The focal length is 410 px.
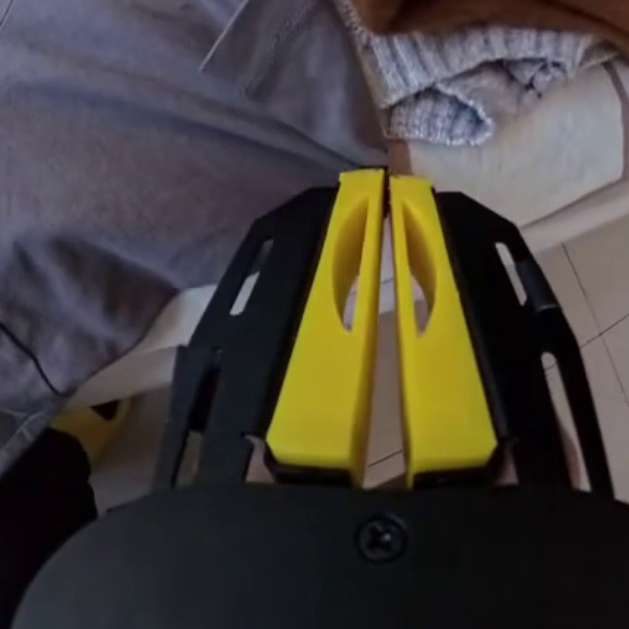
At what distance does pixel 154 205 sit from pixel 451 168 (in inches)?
5.67

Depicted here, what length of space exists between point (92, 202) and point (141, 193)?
22 mm

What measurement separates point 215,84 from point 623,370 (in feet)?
3.862

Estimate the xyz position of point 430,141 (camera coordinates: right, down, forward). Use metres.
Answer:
(0.053, -0.080, 0.172)

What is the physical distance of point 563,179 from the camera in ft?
0.714

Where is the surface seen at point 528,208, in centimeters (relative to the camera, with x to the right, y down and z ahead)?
(13.0, -6.2, 22.0)

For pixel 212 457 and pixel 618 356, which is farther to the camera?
pixel 618 356

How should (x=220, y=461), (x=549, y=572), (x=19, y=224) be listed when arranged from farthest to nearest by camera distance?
(x=19, y=224) > (x=220, y=461) > (x=549, y=572)

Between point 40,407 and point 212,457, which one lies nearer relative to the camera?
point 212,457

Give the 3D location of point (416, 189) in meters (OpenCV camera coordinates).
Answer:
(0.028, -0.034, 0.106)

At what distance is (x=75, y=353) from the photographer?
173 mm

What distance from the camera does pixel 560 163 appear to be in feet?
0.691

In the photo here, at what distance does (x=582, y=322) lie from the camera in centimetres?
89.8

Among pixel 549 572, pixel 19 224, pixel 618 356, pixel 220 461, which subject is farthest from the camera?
pixel 618 356

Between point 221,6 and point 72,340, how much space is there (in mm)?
166

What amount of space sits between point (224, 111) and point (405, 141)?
0.085m

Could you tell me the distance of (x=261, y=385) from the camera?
0.074 meters

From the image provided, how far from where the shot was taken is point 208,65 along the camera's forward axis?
0.138 metres

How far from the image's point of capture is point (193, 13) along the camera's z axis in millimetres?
161

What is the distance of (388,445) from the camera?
781mm

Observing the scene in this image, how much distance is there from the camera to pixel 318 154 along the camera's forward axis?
6.84 inches
